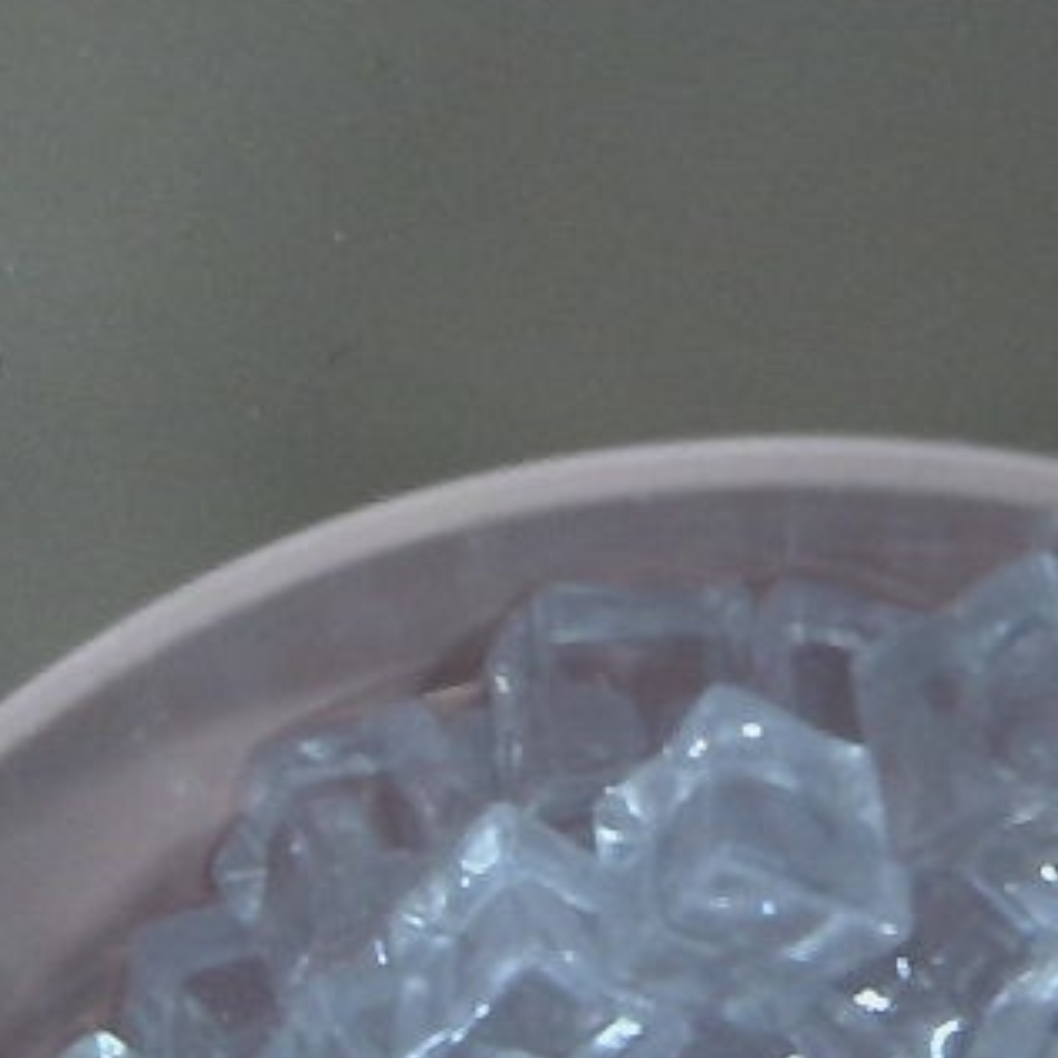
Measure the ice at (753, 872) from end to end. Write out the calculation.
Real span ≈ 3.1 cm
Endpoints: (701, 699), (791, 997)
Span in pixels = √((791 − 701)² + (997 − 699)²) = 311 px
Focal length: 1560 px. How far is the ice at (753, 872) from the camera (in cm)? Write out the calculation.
Depth = focal length × real span / span in pixels = 1560 × 3.1 / 311 = 15.5 cm
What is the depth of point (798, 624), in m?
0.161
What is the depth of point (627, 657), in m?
0.159
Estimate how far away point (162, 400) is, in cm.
21.4
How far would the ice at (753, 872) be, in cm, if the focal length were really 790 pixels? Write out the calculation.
Depth = focal length × real span / span in pixels = 790 × 3.1 / 311 = 7.9 cm
